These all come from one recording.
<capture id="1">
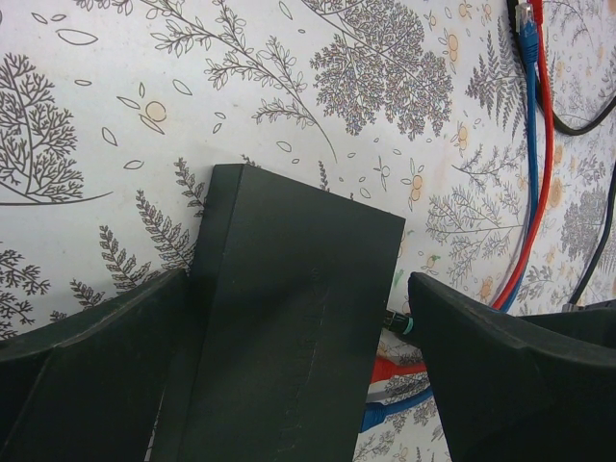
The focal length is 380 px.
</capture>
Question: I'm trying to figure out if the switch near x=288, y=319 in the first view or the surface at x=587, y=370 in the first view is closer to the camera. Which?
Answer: the surface at x=587, y=370 in the first view

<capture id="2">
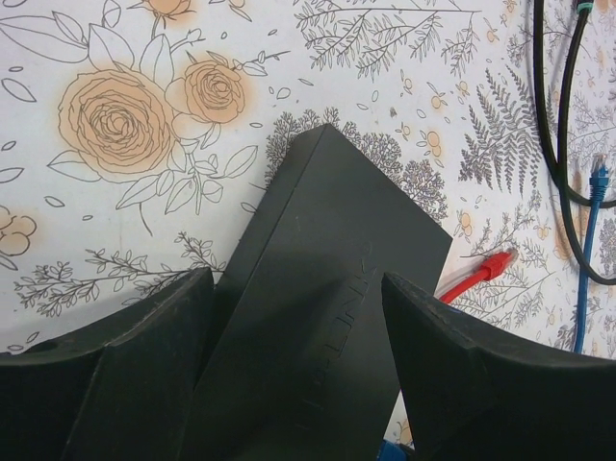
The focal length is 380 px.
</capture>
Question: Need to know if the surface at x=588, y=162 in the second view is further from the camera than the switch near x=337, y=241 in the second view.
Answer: yes

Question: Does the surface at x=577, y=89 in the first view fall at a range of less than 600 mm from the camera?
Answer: yes

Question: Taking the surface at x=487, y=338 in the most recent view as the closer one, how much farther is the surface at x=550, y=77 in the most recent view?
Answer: 241 mm

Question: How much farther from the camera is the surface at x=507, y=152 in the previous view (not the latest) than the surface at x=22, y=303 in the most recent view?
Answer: 189 mm

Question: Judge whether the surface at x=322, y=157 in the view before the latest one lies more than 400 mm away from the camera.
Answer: no

